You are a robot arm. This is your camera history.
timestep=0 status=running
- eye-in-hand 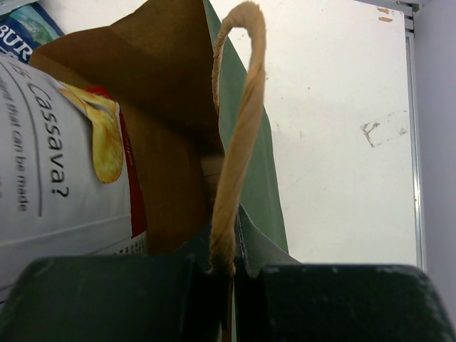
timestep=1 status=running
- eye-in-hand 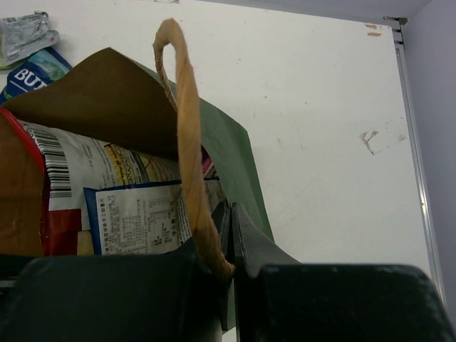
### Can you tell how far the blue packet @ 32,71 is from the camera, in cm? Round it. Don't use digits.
thirty-nine centimetres

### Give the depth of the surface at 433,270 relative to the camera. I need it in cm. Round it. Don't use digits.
forty-nine centimetres

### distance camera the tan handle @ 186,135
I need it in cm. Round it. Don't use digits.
six centimetres

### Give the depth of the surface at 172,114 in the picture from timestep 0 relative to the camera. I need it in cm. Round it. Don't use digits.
twenty-five centimetres

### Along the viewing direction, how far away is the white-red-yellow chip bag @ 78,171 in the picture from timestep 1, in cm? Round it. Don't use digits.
twenty centimetres

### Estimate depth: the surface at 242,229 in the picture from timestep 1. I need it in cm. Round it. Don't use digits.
ten centimetres

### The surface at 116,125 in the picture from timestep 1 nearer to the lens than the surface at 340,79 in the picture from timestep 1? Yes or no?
yes

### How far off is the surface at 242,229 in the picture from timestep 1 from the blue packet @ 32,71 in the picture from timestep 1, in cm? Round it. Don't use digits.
forty-four centimetres

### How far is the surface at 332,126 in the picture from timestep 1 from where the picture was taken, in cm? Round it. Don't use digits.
fifty-one centimetres

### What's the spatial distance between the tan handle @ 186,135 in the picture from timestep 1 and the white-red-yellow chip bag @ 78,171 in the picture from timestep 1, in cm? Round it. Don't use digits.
seventeen centimetres

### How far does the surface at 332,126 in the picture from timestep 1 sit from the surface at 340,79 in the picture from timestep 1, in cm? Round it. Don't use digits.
ten centimetres

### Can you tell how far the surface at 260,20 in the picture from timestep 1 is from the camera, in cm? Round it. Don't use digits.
fifty-three centimetres

